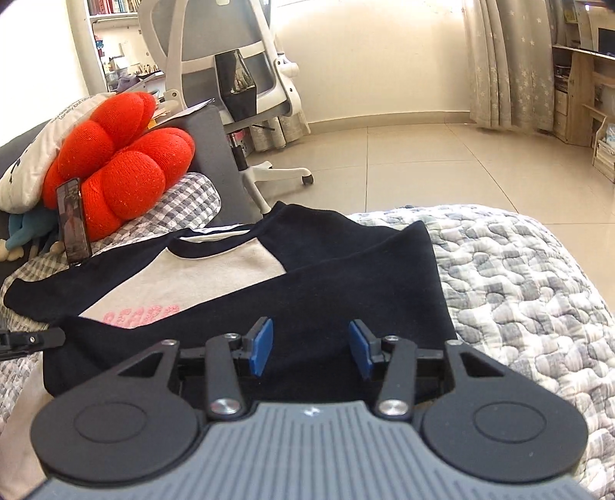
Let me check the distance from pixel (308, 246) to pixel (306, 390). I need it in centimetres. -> Roughly 14.2 centimetres.
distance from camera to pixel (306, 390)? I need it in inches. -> Roughly 5.6 inches.
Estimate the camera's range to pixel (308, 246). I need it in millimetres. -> Roughly 260 millimetres.
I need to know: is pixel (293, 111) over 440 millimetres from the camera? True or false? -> True.
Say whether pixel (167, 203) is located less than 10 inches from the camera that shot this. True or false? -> False.
